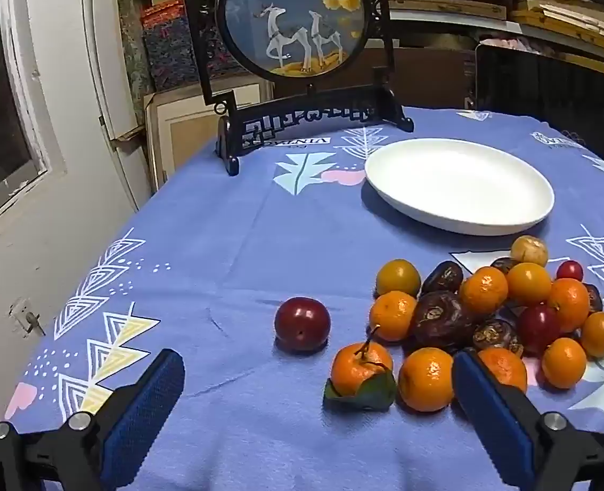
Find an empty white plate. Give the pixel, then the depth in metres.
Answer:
(460, 184), 0.418 metres

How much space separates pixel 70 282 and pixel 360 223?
1241mm

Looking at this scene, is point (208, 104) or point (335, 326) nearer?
point (335, 326)

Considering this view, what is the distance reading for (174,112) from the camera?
1371 millimetres

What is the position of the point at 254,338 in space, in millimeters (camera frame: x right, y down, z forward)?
(-39, 74, 255)

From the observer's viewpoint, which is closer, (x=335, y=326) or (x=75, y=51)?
(x=335, y=326)

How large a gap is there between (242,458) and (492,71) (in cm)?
147.0

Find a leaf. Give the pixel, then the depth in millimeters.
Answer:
[375,391], 170 millimeters

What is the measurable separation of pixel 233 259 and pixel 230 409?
0.572ft

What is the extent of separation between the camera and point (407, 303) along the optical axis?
8.89 inches

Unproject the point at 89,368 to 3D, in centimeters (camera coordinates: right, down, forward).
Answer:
(-19.0, 10.5, 23.1)

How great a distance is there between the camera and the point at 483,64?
103.8 cm

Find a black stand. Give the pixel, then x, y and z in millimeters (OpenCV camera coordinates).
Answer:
(295, 16), at (-17, -431, 509)

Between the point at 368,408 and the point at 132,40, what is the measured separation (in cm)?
178.9

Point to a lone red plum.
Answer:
(302,324)

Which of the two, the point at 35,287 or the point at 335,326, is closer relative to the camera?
the point at 335,326

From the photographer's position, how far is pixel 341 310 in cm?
27.1

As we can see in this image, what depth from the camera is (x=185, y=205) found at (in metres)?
0.467

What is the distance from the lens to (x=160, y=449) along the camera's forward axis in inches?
6.83

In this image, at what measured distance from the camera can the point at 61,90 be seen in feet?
3.140

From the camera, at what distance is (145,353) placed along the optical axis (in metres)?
0.247
